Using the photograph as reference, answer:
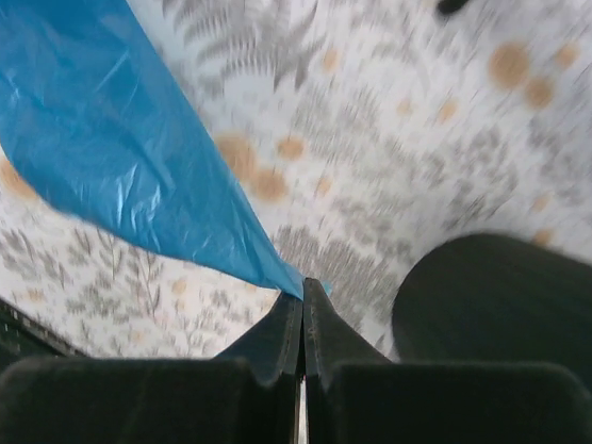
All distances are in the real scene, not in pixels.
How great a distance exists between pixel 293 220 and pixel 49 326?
252 millimetres

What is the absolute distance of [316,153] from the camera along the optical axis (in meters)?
0.379

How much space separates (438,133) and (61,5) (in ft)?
0.991

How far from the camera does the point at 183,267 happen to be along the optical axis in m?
0.395

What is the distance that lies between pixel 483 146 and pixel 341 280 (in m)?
0.187

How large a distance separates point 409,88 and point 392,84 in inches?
0.64

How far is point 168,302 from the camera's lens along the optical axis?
403 mm

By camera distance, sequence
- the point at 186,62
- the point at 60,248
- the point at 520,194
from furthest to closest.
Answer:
the point at 520,194, the point at 60,248, the point at 186,62

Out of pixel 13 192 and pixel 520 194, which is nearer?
pixel 13 192

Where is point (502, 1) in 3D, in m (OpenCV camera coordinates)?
(0.179, -0.191, 0.359)

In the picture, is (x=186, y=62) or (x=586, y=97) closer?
(x=186, y=62)

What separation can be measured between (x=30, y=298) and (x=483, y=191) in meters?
0.441

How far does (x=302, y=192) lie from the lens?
38.7cm

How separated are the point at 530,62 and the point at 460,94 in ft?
0.232

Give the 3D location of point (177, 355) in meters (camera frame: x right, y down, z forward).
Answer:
(-0.119, 0.133, 0.418)

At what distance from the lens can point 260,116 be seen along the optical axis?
0.366 meters

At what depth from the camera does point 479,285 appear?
0.315 metres

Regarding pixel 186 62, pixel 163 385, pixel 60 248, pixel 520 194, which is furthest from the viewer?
pixel 520 194

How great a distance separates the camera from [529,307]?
0.261 metres

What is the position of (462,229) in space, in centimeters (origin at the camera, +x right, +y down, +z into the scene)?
(16.6, 0.7, 41.0)

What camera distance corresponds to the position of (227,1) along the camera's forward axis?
0.340m

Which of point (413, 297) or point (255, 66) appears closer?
point (255, 66)

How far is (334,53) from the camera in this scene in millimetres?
358
